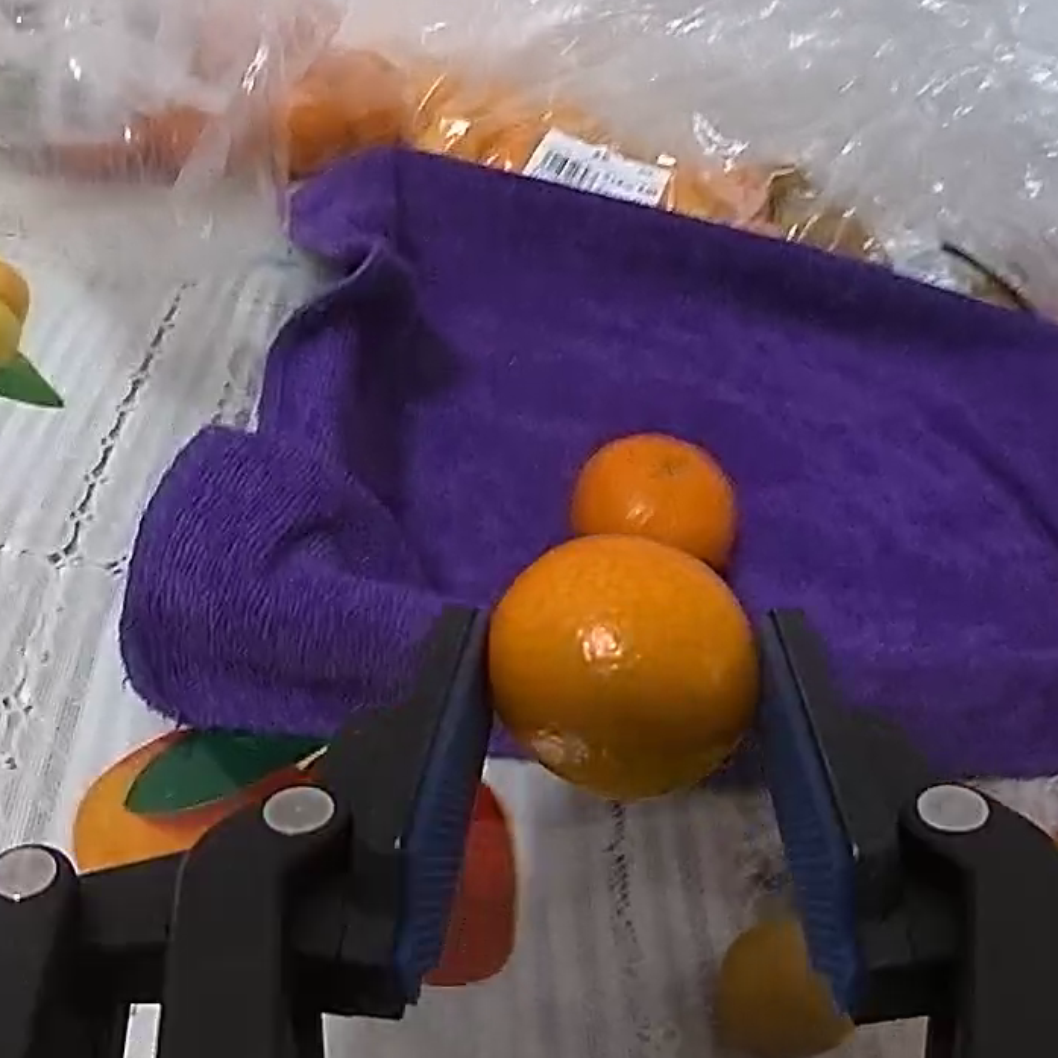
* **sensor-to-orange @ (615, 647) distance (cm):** 10.3
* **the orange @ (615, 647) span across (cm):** 3.2
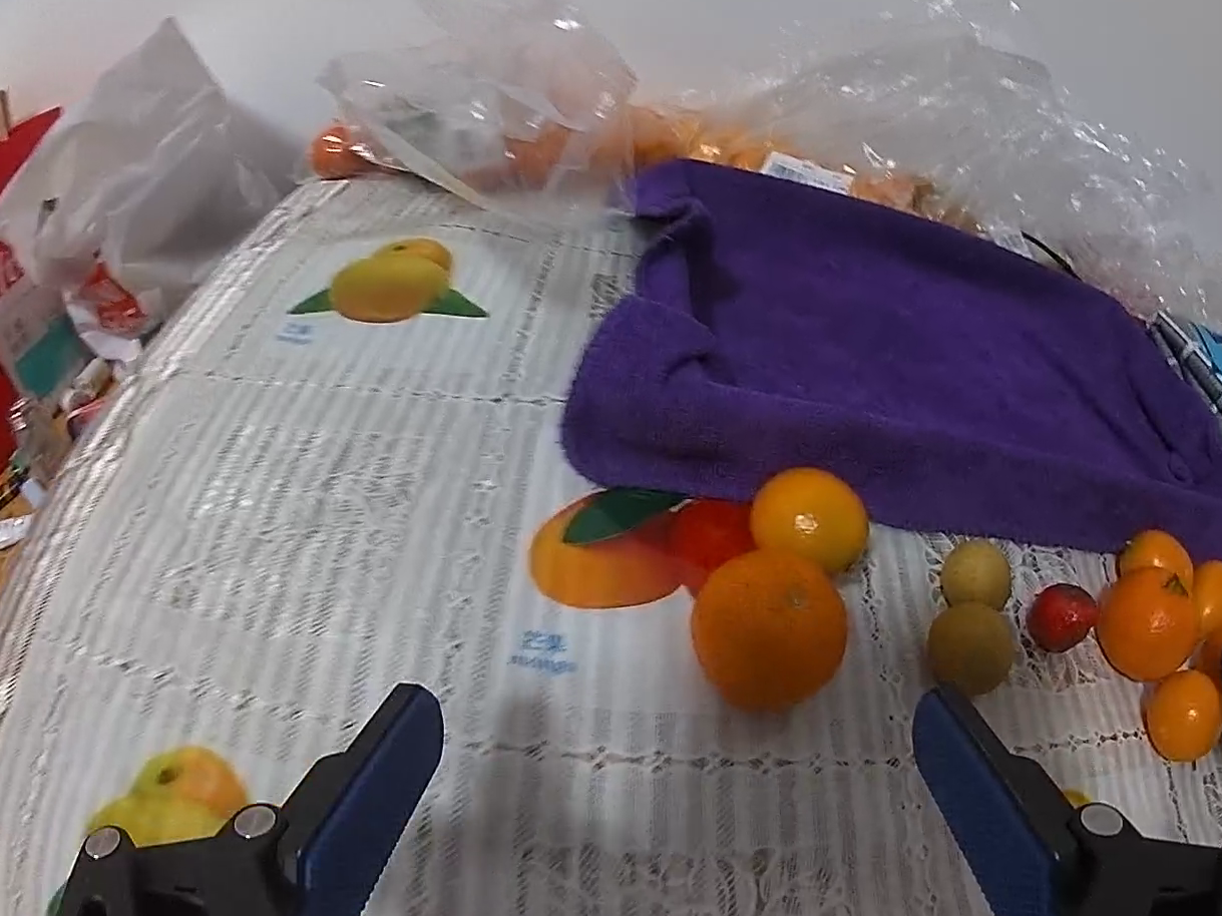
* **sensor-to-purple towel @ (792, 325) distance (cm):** 26.5
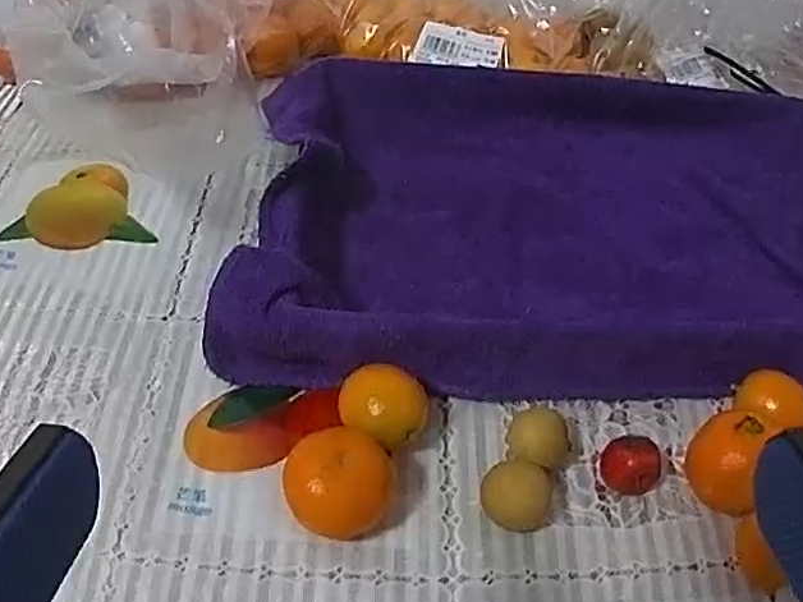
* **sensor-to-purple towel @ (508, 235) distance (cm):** 39.9
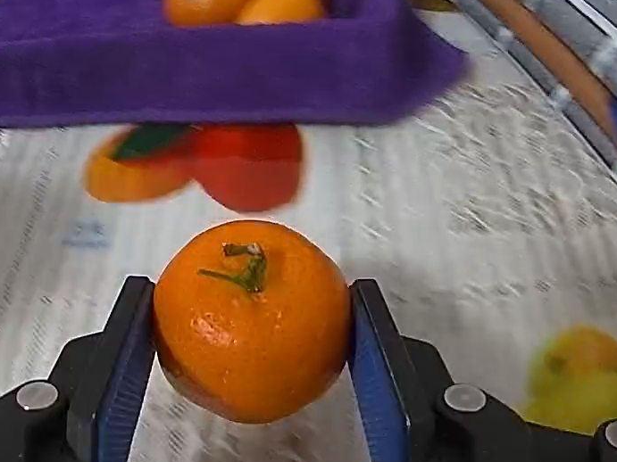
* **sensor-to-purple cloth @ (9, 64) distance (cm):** 20.5
